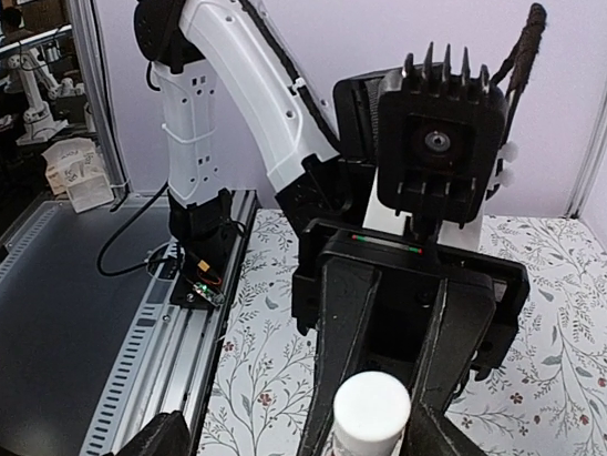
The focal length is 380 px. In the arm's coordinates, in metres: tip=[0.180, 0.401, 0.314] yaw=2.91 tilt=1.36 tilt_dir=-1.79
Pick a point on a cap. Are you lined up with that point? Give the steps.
Cap: at (369, 416)
Where the gripper would land if it went straight down: (296, 445)
Offset right in the picture ≈ 0.016 m
Offset up in the picture ≈ -0.010 m, after correcting for the viewing angle (in raw pixels, the point is above the landing spot)
Picture right, in the arm's axes = (cos(yaw), sin(yaw)) = (cos(2.91), sin(2.91)) = (-0.973, 0.230)
Picture up, in the arm's axes = (-sin(yaw), cos(yaw)) = (-0.230, -0.973)
Move = offset right × picture right + offset up × picture up = 0.016 × (-0.973, 0.230) + (-0.010) × (-0.230, -0.973) = (-0.013, 0.013) m
Target = tip + move = (0.180, 0.401) + (-0.013, 0.013) = (0.167, 0.414) m
Distance to move = √((-0.013)² + 0.013²) = 0.018 m
Lined up (within 0.02 m)? 0.018 < 0.02, so yes
